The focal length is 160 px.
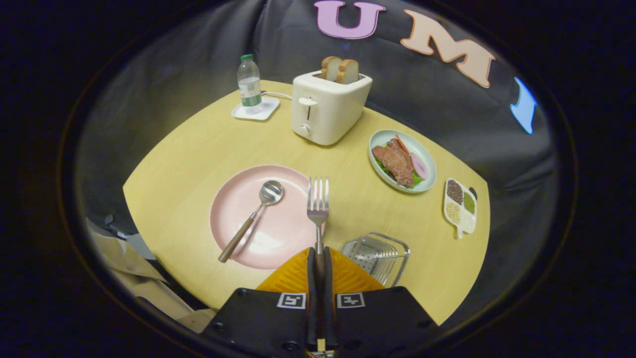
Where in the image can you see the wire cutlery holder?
[379, 253]

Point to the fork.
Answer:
(318, 204)

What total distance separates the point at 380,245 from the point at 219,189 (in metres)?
0.32

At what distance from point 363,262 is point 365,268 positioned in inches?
0.55

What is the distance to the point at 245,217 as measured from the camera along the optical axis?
0.27 meters

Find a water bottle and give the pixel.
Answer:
[249, 84]

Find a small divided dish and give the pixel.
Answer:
(461, 206)

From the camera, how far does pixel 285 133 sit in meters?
0.39

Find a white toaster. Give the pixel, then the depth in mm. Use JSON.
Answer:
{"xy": [328, 107], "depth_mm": 272}

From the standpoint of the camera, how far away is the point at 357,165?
0.36 meters

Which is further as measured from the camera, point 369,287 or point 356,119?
point 356,119

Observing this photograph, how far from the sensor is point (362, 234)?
28.6cm

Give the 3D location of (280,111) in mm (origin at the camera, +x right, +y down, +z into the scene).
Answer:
(-124, -261, 439)

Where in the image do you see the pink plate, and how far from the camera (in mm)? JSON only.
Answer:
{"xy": [233, 199], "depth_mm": 279}

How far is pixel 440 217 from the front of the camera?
1.029 ft

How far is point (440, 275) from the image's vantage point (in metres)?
0.24

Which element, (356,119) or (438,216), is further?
(356,119)

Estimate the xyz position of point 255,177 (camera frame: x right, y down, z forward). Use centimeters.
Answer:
(-13.0, -1.7, 30.2)

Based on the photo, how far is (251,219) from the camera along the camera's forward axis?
0.25 meters

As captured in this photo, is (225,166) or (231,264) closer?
(231,264)

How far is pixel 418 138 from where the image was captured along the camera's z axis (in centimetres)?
45.6

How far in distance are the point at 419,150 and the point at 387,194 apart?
204 mm

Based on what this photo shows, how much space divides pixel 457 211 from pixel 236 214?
508 mm
